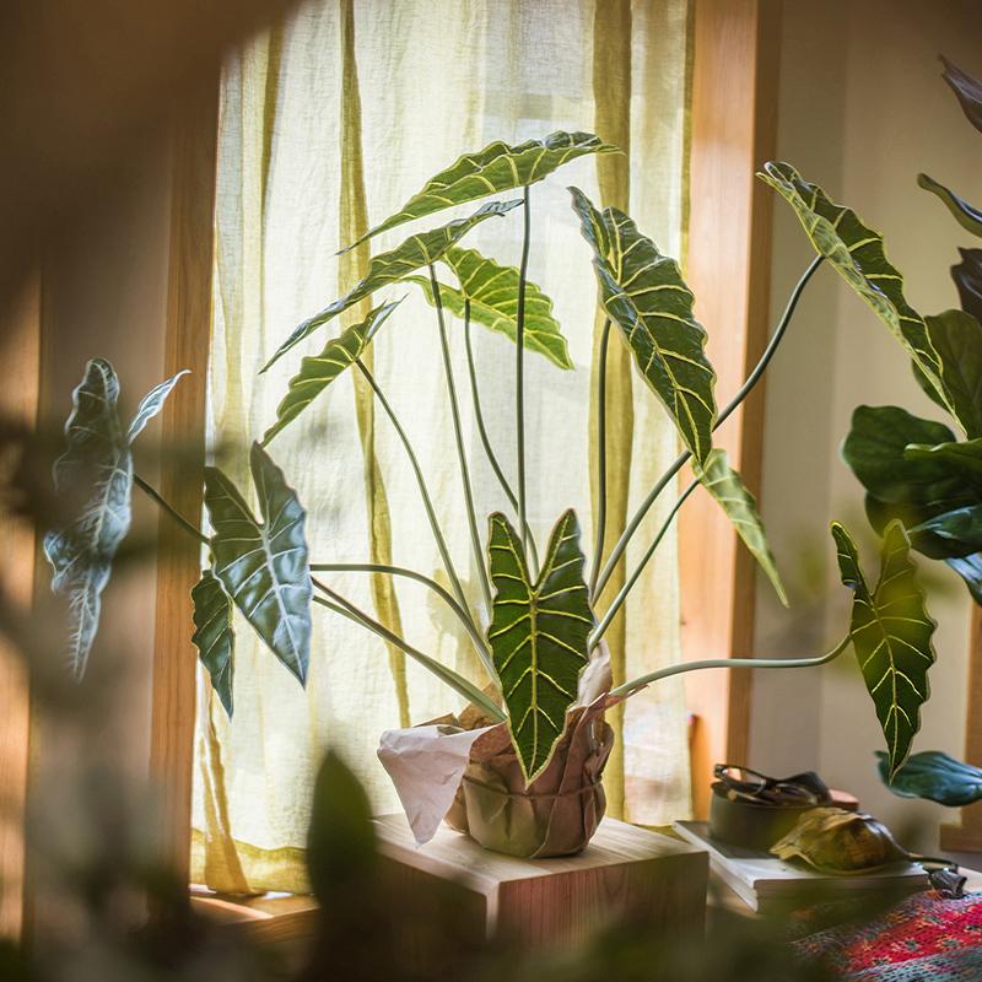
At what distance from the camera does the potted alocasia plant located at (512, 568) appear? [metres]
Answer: about 1.836 metres
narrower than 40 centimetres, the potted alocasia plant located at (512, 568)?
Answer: no
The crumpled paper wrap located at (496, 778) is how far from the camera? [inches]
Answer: about 77.1 inches
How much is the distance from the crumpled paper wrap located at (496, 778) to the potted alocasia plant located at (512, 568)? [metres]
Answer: about 0.268 metres
